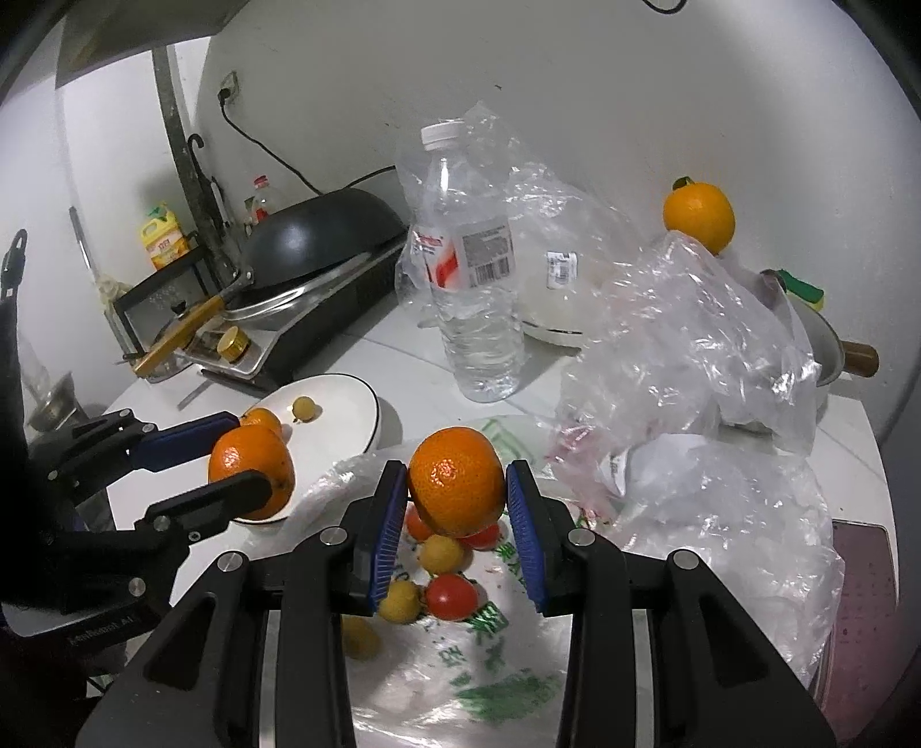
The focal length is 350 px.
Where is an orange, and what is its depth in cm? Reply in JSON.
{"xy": [455, 468], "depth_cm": 11.2}
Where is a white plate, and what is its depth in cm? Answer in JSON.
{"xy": [346, 427], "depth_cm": 30.8}
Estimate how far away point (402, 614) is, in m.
0.157
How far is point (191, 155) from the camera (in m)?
0.744
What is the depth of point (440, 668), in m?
0.142
